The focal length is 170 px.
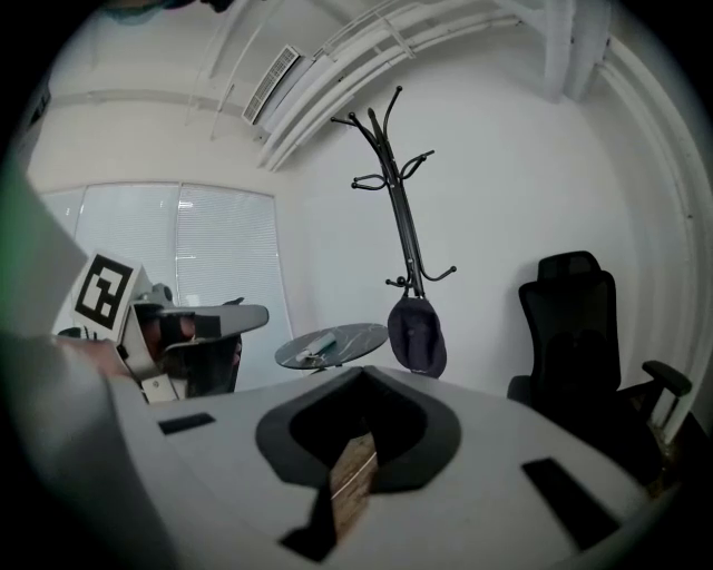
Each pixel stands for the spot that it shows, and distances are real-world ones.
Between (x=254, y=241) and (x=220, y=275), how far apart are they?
0.530 m

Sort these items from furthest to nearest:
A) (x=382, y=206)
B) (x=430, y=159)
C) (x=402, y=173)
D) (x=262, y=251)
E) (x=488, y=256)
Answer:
(x=262, y=251) > (x=382, y=206) > (x=430, y=159) > (x=488, y=256) > (x=402, y=173)

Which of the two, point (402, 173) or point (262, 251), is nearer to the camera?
point (402, 173)

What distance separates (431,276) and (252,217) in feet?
6.412

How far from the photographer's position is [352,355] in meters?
0.822

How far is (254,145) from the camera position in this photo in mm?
1699

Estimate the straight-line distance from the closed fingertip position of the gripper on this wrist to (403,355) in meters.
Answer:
0.357

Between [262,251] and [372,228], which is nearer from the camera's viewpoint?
[372,228]

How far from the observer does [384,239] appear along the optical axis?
1.268m

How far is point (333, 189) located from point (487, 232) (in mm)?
1421

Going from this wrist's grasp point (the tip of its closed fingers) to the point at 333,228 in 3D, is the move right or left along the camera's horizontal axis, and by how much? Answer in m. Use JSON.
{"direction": "left", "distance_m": 0.248}

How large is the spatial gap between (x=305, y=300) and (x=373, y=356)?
1.036 m

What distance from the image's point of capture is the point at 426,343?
392mm

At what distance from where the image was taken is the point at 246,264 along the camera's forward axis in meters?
1.591

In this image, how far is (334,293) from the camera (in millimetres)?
1654

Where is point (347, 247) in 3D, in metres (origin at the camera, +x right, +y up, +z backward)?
(-0.114, 0.324, -1.513)

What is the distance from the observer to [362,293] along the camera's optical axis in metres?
1.442

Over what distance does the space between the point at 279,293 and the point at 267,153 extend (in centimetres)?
171.1

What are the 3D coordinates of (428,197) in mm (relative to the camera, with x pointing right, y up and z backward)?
(460, 572, -1009)

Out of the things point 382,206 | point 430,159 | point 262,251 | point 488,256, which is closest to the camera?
point 488,256

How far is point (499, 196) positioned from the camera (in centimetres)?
74.3

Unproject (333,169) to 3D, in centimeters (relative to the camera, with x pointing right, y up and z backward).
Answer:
(-27.1, 119.0, -156.0)

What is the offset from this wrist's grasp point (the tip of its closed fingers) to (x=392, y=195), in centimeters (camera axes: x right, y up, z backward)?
(11.2, 33.0, -38.4)

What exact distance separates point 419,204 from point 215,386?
1263mm

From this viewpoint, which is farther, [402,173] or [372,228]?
[372,228]

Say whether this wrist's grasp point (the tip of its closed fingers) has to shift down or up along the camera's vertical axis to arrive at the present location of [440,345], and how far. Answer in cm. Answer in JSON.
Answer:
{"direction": "down", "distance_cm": 10.1}

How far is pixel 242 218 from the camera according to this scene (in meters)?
1.598
